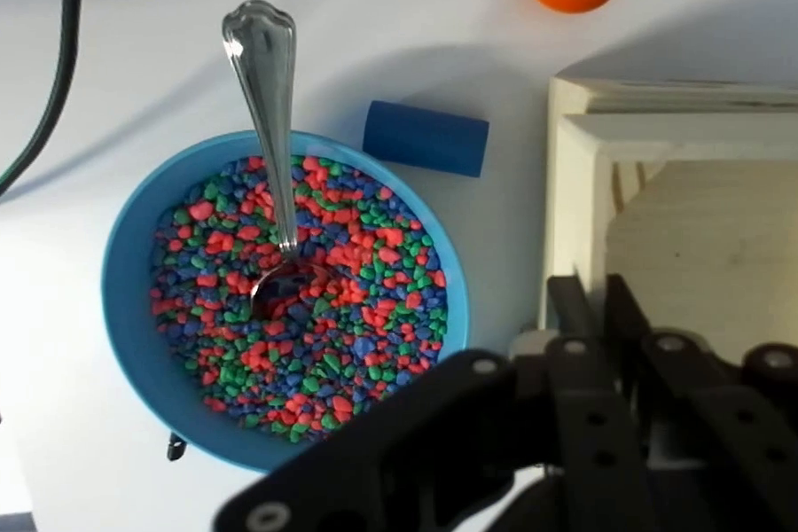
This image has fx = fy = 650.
length of the blue cylinder seen at 426,138: 6.1 centimeters.
width (the blue cylinder seen at 426,138): 3.0 centimeters.
the spoon seen at 260,62 camera depth: 22.8 centimeters.
